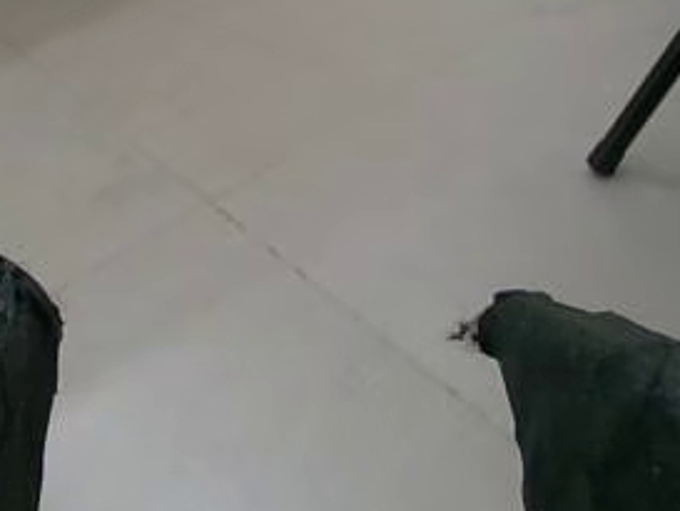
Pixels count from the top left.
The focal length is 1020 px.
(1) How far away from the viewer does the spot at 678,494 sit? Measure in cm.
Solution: about 7.5 cm
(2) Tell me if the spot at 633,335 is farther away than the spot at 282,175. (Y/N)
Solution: N
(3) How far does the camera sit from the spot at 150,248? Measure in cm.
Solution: about 90.6 cm
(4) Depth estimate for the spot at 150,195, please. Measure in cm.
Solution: about 96.3 cm
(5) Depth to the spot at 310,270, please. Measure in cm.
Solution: about 86.6 cm
